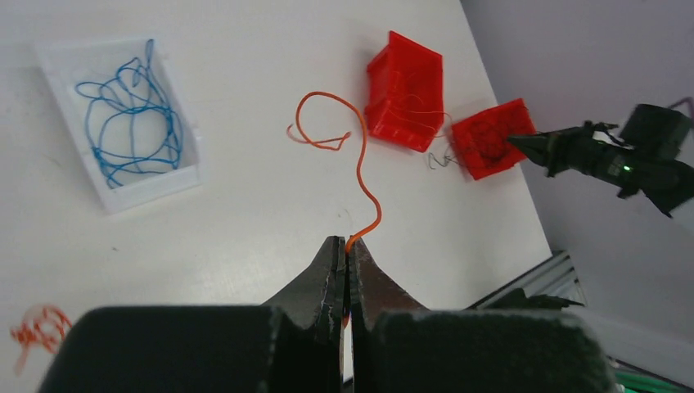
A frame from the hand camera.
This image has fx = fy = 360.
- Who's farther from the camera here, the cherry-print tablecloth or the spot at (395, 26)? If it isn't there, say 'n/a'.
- n/a
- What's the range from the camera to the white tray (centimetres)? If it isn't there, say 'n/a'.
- 39.2 centimetres
